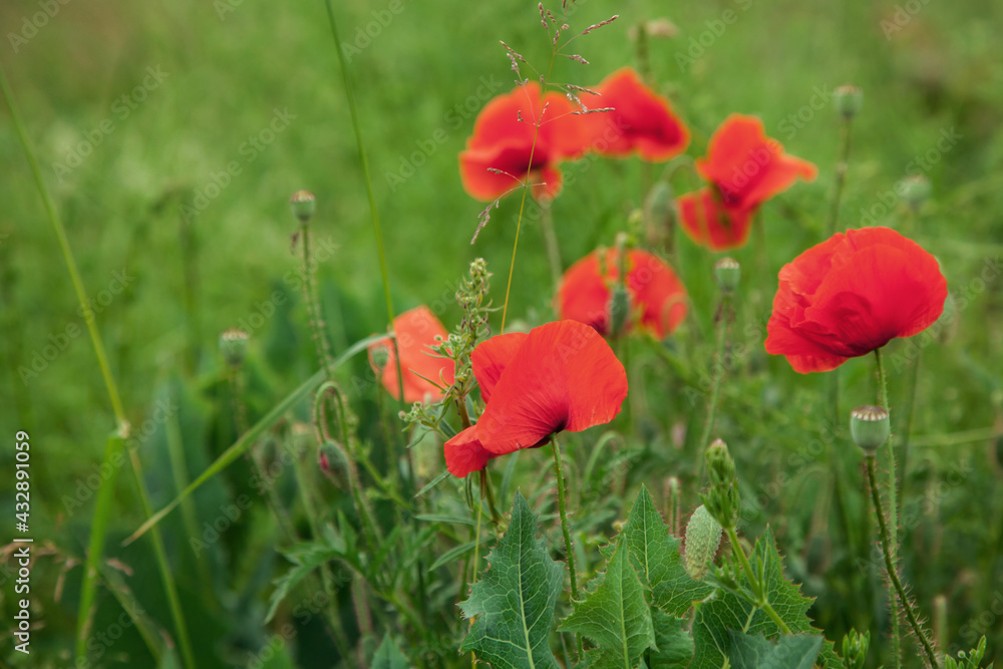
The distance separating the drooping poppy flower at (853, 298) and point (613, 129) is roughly 0.307 m.
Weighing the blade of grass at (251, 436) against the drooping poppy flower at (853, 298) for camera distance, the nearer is the drooping poppy flower.
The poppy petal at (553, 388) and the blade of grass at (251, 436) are 0.177 m apart.
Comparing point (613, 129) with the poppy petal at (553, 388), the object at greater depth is point (613, 129).
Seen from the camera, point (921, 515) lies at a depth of 0.687 m.
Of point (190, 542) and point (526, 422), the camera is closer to point (526, 422).
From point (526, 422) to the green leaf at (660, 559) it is 0.077 m.
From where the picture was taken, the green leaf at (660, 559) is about 0.477 m away.
